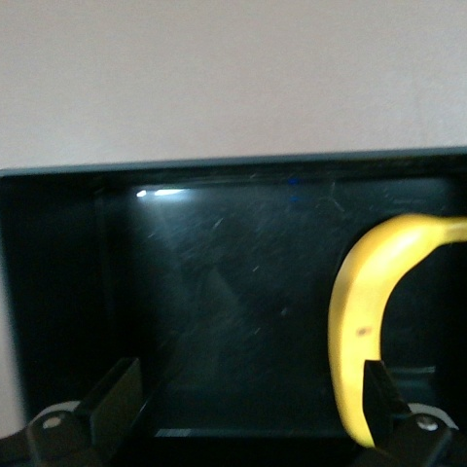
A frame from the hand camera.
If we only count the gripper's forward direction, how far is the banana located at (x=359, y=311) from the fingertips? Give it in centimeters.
Estimated 9.7 centimeters.

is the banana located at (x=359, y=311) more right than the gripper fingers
yes

